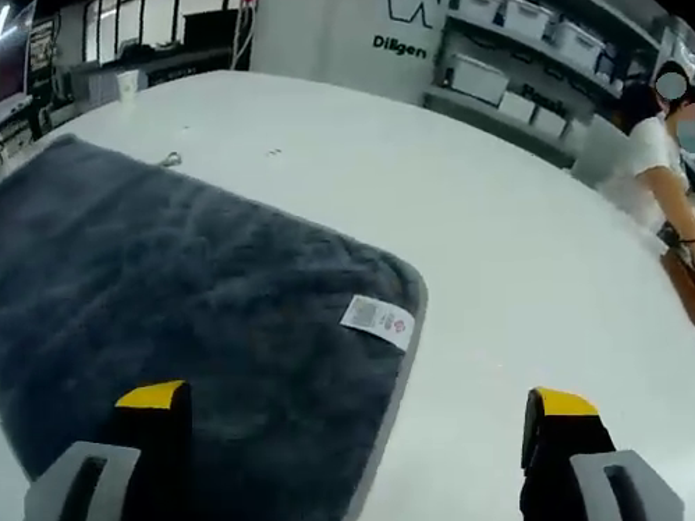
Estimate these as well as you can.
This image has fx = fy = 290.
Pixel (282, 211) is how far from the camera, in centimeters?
28.4 centimeters
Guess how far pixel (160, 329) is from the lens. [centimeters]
16.7 centimeters
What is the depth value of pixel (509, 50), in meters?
1.631 meters
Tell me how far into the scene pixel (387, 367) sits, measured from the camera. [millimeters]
182 millimeters
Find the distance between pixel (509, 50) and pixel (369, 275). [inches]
99.2 inches
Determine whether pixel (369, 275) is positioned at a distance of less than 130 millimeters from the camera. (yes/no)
No
